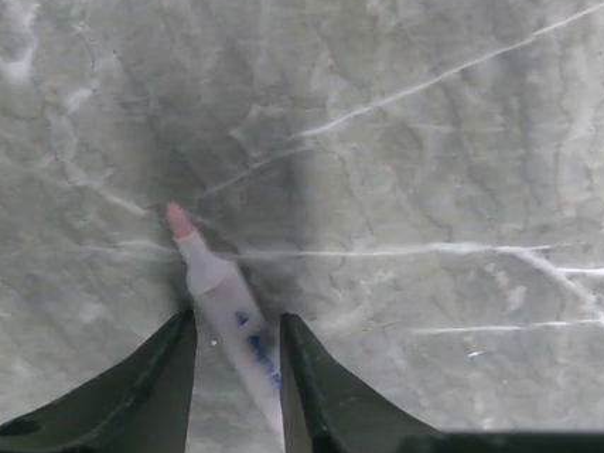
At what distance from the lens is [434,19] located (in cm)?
11.4

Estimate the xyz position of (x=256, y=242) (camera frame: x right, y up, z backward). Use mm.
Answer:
(-11, -4, -137)

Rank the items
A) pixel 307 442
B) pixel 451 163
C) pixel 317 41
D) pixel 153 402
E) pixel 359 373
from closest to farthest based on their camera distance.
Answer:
pixel 307 442
pixel 153 402
pixel 317 41
pixel 451 163
pixel 359 373

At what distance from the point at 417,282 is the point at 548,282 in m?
0.039

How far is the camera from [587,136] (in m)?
0.135

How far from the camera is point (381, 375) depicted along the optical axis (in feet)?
0.567

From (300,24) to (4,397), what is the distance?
0.131m

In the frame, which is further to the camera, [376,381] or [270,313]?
[376,381]

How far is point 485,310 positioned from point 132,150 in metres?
0.108

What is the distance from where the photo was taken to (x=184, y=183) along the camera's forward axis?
125mm

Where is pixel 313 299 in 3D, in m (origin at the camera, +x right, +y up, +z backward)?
(0.003, -0.020, -0.150)

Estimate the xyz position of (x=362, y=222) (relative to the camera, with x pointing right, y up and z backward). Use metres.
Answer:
(0.015, 0.001, -0.139)

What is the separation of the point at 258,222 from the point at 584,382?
132mm

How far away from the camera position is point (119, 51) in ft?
0.350

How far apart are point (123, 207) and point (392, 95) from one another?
0.065 meters

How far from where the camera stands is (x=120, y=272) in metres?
0.135

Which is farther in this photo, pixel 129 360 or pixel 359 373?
pixel 359 373

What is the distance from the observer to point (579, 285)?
16.3cm

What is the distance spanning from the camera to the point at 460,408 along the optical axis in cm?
18.9

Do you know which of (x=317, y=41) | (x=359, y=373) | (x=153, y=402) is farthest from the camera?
(x=359, y=373)

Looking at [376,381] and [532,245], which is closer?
[532,245]

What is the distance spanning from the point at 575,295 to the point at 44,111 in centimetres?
14.9

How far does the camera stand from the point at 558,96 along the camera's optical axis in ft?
0.420
